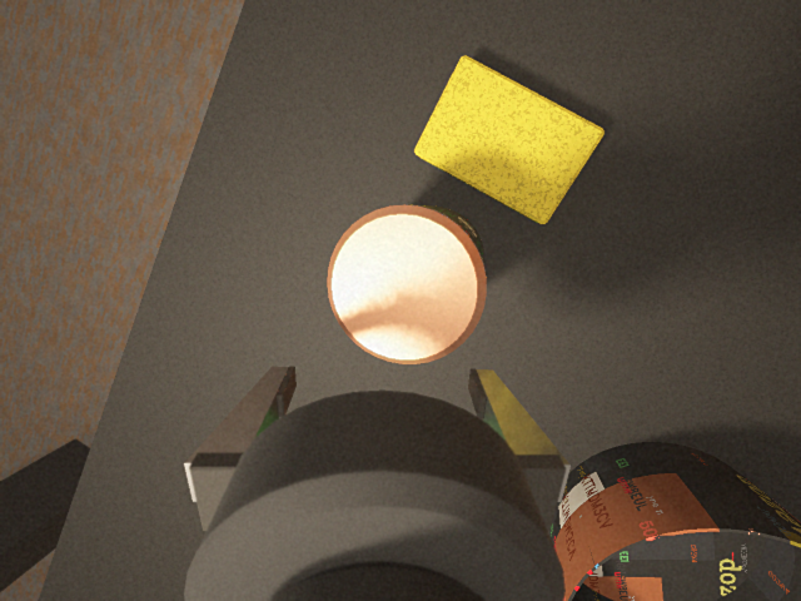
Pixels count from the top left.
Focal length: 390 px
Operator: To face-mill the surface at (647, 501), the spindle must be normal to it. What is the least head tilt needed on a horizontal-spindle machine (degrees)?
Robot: 3
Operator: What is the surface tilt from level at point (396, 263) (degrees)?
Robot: 0
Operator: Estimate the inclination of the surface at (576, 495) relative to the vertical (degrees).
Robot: 6
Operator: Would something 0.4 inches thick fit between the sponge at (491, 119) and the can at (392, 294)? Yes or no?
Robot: yes
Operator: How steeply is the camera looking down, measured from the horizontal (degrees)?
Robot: 72
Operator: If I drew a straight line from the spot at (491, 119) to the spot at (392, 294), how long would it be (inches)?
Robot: 5.0
